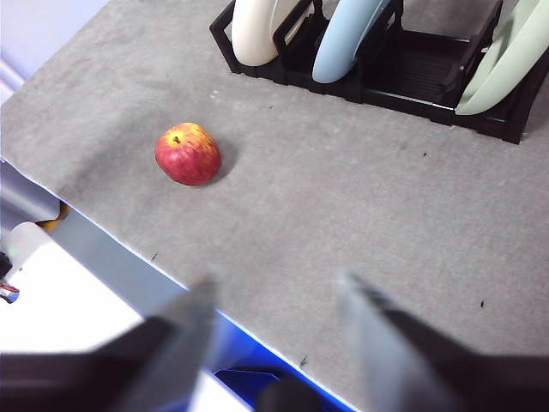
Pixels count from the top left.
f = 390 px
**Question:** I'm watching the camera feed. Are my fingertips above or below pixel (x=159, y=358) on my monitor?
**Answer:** above

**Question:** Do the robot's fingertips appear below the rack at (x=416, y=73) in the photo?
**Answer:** yes

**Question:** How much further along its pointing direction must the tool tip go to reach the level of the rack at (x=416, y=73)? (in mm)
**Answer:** approximately 382 mm

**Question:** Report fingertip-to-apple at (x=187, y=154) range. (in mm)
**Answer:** approximately 342 mm

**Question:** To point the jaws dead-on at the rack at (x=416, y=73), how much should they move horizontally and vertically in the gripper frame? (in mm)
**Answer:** 165 mm to the right, 50 mm up

